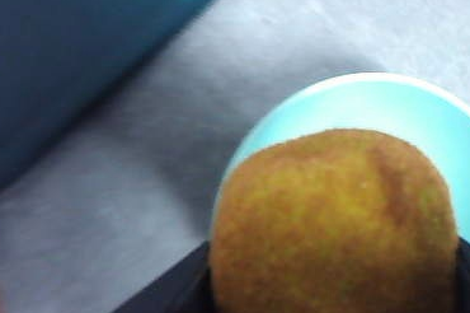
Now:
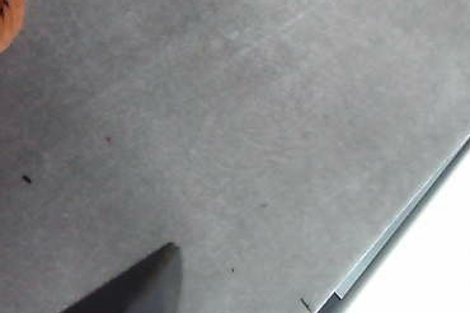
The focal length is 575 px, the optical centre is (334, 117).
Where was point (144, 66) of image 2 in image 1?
hidden
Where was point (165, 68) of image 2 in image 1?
hidden
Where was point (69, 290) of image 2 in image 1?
out of view
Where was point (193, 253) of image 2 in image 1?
out of view
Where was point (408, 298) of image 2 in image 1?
out of view
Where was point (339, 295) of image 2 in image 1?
out of view
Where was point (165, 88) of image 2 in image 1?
hidden
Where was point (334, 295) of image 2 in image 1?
out of view
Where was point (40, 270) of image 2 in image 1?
out of view
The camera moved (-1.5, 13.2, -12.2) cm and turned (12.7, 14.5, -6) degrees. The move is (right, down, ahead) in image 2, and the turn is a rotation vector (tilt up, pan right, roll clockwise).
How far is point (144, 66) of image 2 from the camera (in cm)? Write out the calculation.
In image 1: hidden, so can't triangulate
Depth ≈ 33.4 cm
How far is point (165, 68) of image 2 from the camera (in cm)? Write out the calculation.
In image 1: hidden, so can't triangulate
Depth ≈ 34.0 cm
